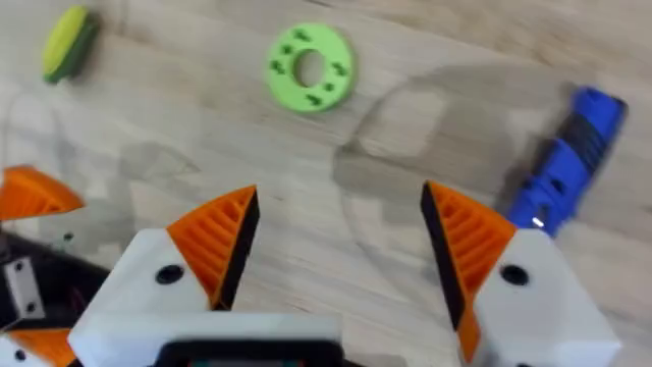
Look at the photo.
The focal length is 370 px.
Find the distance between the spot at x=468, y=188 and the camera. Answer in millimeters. 385
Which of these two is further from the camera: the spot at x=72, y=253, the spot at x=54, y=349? spot at x=72, y=253
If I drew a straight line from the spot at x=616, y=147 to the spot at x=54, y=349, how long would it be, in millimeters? 532
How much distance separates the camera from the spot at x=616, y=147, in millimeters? 352
